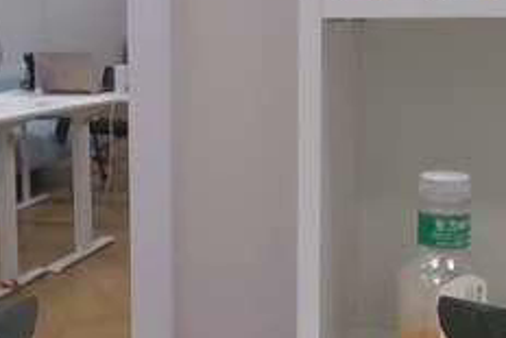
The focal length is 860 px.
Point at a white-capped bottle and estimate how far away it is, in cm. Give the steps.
Position in the image: (437, 273)
Edge pixels: (400, 279), (480, 279)
Apparent span = 480 − 400 = 80 px
Physical span ≈ 6.2 cm
Depth = focal length × physical span / apparent span = 860 × 6.2 / 80 = 66.7 cm
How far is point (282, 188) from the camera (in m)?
0.941
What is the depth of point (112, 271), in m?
3.653
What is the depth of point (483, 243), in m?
0.869
